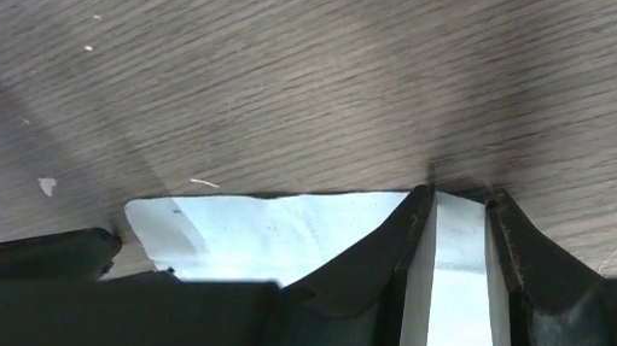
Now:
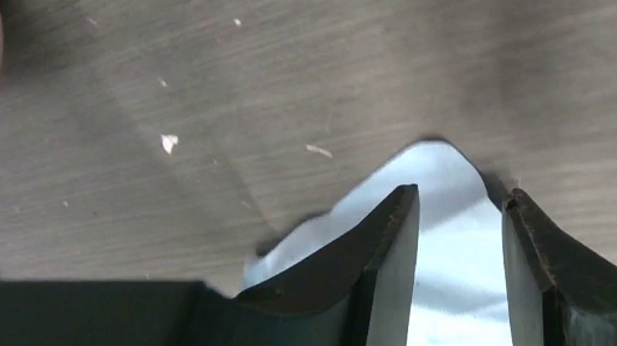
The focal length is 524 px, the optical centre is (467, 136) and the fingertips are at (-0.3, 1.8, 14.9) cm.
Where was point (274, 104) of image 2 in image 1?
[147, 135]
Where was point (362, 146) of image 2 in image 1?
[249, 174]
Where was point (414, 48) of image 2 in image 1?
[282, 63]
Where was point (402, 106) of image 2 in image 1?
[281, 128]
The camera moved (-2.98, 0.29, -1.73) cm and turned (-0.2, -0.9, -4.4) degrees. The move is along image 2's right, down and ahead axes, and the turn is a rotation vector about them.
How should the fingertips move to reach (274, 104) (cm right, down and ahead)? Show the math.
In image 1: (147, 135)
Lens distortion: small
With the camera's turn undone = (147, 135) rotated by (0.2, 0.9, 4.4) degrees = (159, 109)
Parallax in x = 159 − 274 = -115 px
Pixels from centre = 159 − 467 = -308 px
Depth = (focal length × move right − pixels from centre × move ahead) ÷ parallax = (524 × (-2.98) − (-308) × (-1.73)) ÷ (-115) = (-1561.52 − 532.84) ÷ (-115) = -2094.36 ÷ (-115) = 18.2 cm
Right of the camera = (x − centre x) × depth ÷ focal length = (274 − 467) × 18.2 ÷ 524 = -6.7 cm
Down from the camera = (y − centre y) × depth ÷ focal length = (104 − 136) × 18.2 ÷ 524 = -1.1 cm
From the fingertips = (right, down, depth) − fingertips = (-6.7, -1.1, 18.2) − (-0.3, 1.8, 14.9) = (-6.4, -2.9, 3.3) cm
Between the fingers? no
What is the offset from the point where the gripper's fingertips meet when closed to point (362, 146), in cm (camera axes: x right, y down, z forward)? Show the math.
In image 1: (249, 174)
Lens distortion: small
With the camera's turn undone = (249, 174) rotated by (0.2, 0.9, 4.4) degrees = (256, 156)
Parallax in x = 256 − 362 = -106 px
Pixels from centre = 256 − 467 = -211 px
Depth = (focal length × move right − pixels from centre × move ahead) ÷ parallax = (524 × (-2.98) − (-211) × (-1.73)) ÷ (-106) = (-1561.52 − 365.03) ÷ (-106) = -1926.55 ÷ (-106) = 18.2 cm
Right of the camera = (x − centre x) × depth ÷ focal length = (362 − 467) × 18.2 ÷ 524 = -3.6 cm
Down from the camera = (y − centre y) × depth ÷ focal length = (146 − 136) × 18.2 ÷ 524 = 0.3 cm
From the fingertips = (right, down, depth) − fingertips = (-3.6, 0.3, 18.2) − (-0.3, 1.8, 14.9) = (-3.3, -1.5, 3.3) cm
Between the fingers? no
